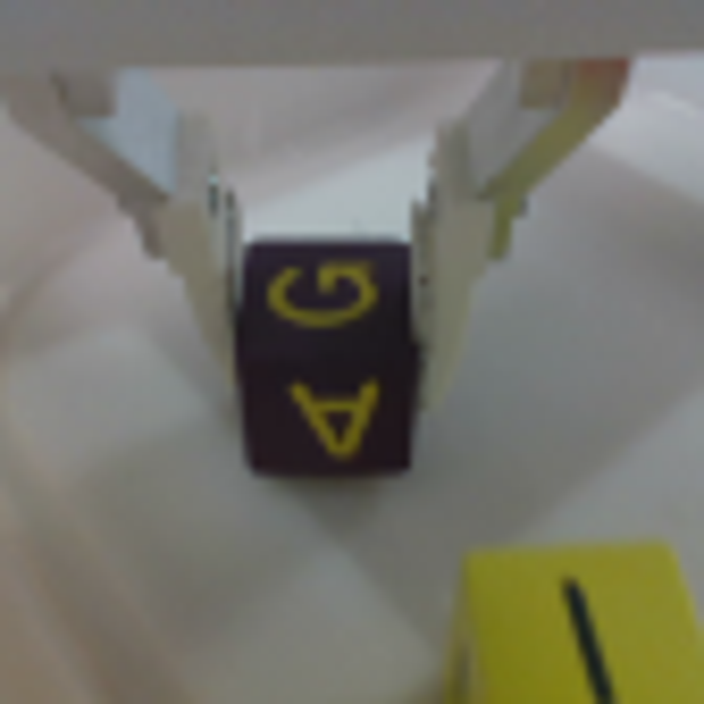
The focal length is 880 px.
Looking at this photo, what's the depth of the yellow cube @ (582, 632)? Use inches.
5.4 in
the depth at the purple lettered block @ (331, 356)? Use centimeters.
16.5 cm
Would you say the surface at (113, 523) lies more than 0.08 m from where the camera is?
Yes
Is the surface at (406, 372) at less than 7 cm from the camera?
No
